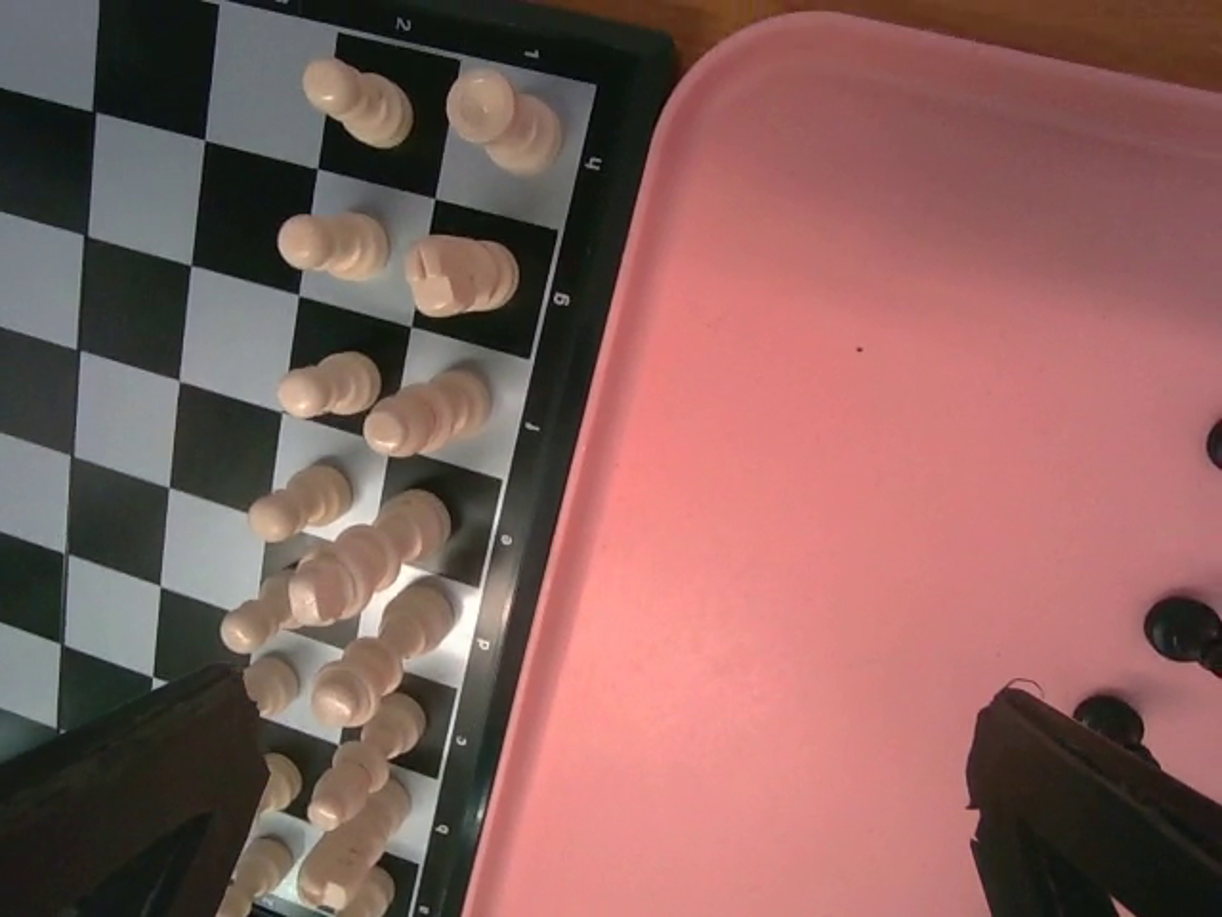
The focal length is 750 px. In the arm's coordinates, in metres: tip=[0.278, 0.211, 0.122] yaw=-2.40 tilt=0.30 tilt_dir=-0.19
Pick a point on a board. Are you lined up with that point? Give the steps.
Board: pixel (163, 134)
Spot straight below the gripper: (696, 502)
Offset right in the image: about -0.136 m
Offset up in the image: about 0.094 m
Image right, in the arm's axes = (cos(yaw), sin(yaw)) = (cos(-2.40), sin(-2.40)) = (-0.737, -0.675)
Image up, in the arm's axes = (-sin(yaw), cos(yaw)) = (0.675, -0.737)
Move = offset right * image right + offset up * image up = -0.136 * (-0.737, -0.675) + 0.094 * (0.675, -0.737) = (0.164, 0.023) m
Goal = tip + move = (0.278, 0.211) + (0.164, 0.023) = (0.442, 0.234) m
Distance to move = sqrt(0.164^2 + 0.023^2) = 0.166 m
Lined up (within 0.02 m)? 0.166 >= 0.02, so no
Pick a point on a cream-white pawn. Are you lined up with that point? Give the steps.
Cream-white pawn: pixel (367, 104)
Spot straight below the gripper: (696, 502)
Offset right in the image: about -0.070 m
Offset up in the image: about 0.094 m
Image right, in the arm's axes = (cos(yaw), sin(yaw)) = (cos(-2.40), sin(-2.40)) = (-0.737, -0.675)
Image up, in the arm's axes = (-sin(yaw), cos(yaw)) = (0.675, -0.737)
Move = offset right * image right + offset up * image up = -0.070 * (-0.737, -0.675) + 0.094 * (0.675, -0.737) = (0.115, -0.022) m
Goal = tip + move = (0.278, 0.211) + (0.115, -0.022) = (0.393, 0.189) m
Distance to move = sqrt(0.115^2 + (-0.022)^2) = 0.117 m
Lined up (within 0.02 m)? 0.117 >= 0.02, so no
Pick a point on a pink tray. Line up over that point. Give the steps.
Pink tray: pixel (898, 476)
Spot straight below the gripper: (696, 502)
Offset right in the image: about 0.051 m
Offset up in the image: about 0.009 m
Image right, in the arm's axes = (cos(yaw), sin(yaw)) = (cos(-2.40), sin(-2.40)) = (-0.737, -0.675)
Image up, in the arm's axes = (-sin(yaw), cos(yaw)) = (0.675, -0.737)
Move = offset right * image right + offset up * image up = 0.051 * (-0.737, -0.675) + 0.009 * (0.675, -0.737) = (-0.032, -0.041) m
Goal = tip + move = (0.278, 0.211) + (-0.032, -0.041) = (0.246, 0.170) m
Distance to move = sqrt((-0.032)^2 + (-0.041)^2) = 0.052 m
Lined up to begin with (within 0.02 m)? 0.052 >= 0.02, so no
